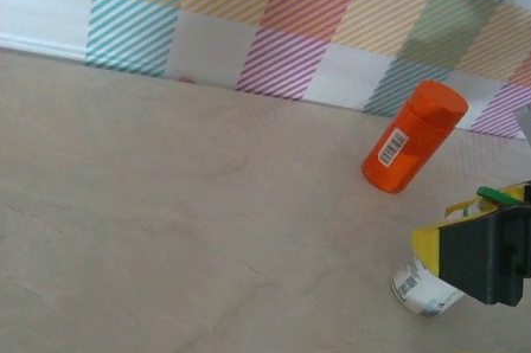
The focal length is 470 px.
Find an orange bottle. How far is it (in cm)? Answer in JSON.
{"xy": [435, 108], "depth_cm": 42.2}
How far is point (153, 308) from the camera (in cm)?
32.2
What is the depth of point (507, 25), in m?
0.540
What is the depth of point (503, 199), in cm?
33.2
